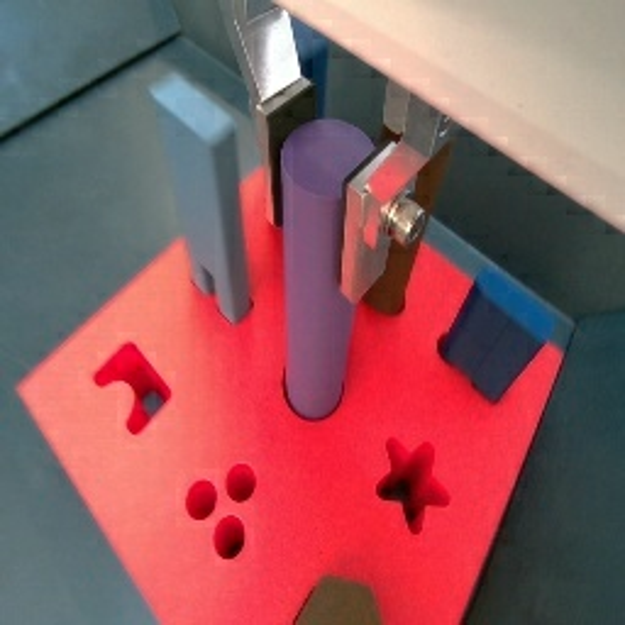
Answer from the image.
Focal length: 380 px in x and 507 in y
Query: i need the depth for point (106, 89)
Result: 16.5 inches from the camera.
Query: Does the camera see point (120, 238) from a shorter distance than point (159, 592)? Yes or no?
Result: no
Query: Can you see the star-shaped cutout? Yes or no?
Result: yes
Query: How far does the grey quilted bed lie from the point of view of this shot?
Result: I can't find the grey quilted bed in this picture.
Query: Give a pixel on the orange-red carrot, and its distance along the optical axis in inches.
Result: I'd need a view that shows the orange-red carrot, and this one doesn't.
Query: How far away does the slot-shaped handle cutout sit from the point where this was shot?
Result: I can't spot any slot-shaped handle cutout.
